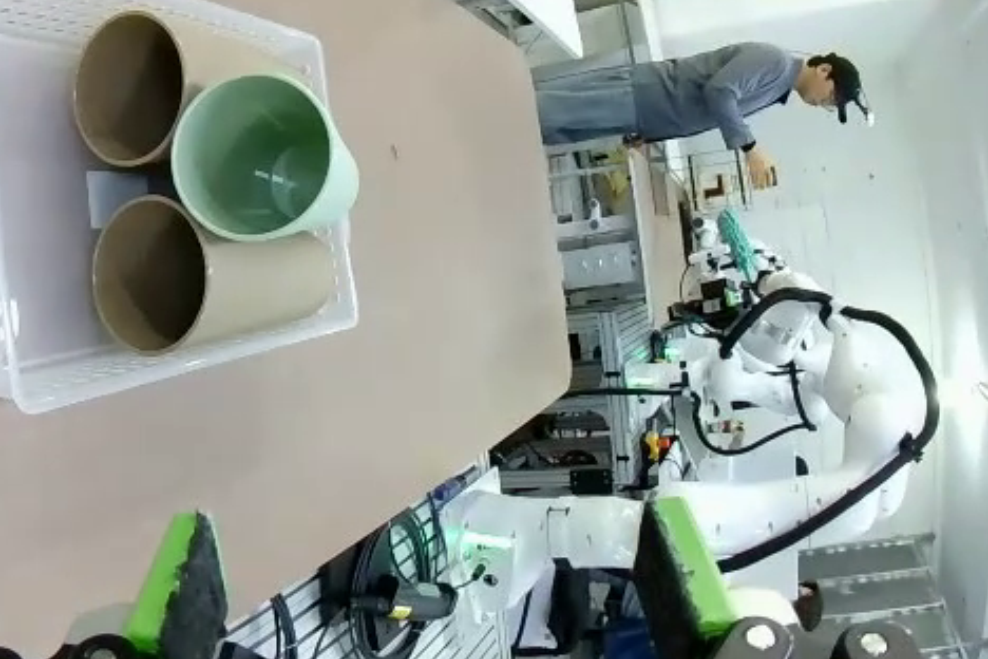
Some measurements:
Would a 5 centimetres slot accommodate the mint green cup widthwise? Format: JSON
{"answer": false}
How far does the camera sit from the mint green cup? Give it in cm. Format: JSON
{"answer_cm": 41.5}
